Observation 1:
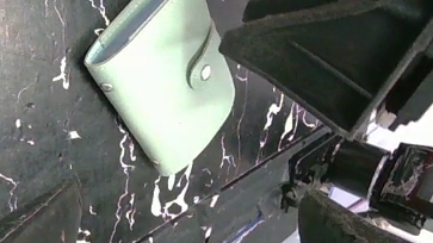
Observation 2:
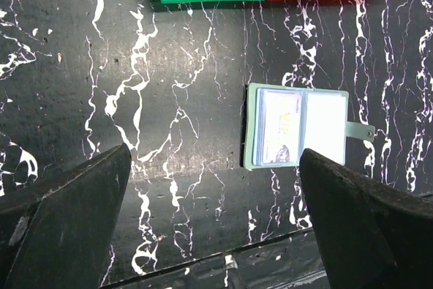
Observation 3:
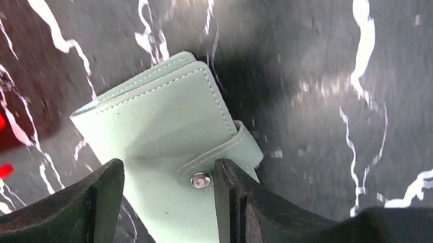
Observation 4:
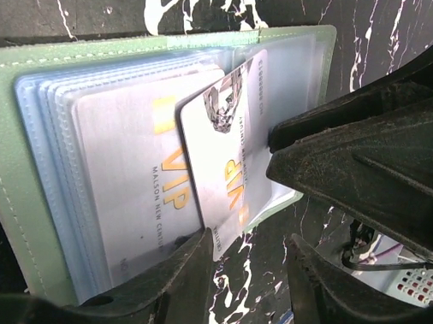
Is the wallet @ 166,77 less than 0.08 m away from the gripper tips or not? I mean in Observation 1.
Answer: nope
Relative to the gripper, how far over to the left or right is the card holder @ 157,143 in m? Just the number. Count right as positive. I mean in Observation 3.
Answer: -0.005
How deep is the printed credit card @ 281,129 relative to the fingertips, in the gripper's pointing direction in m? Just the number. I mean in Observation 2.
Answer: 0.133
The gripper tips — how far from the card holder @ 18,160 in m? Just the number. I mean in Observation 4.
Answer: 0.091
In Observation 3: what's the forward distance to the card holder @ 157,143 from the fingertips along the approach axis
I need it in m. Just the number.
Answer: 0.009
